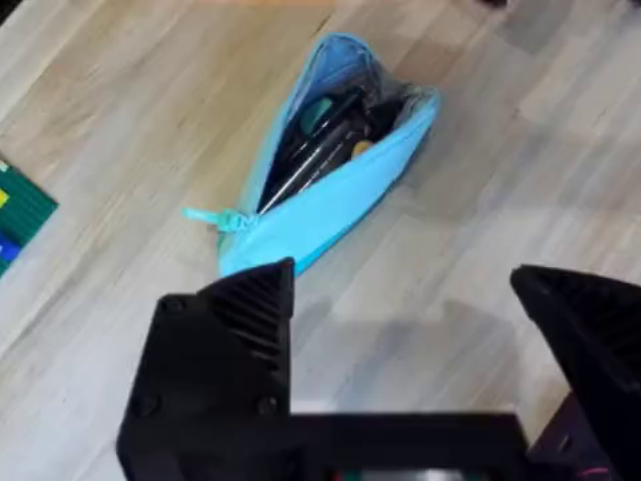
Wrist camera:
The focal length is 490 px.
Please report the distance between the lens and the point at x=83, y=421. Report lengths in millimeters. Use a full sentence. In this image, the depth of the point at x=83, y=421 is roughly 436 mm.
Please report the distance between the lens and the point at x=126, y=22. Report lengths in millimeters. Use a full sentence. In this image, the depth of the point at x=126, y=22 is roughly 532 mm.
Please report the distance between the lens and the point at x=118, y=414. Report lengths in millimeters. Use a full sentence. In this image, the depth of the point at x=118, y=414 is roughly 435 mm.
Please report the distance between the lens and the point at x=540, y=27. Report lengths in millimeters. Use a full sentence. In this image, the depth of the point at x=540, y=27 is roughly 487 mm.
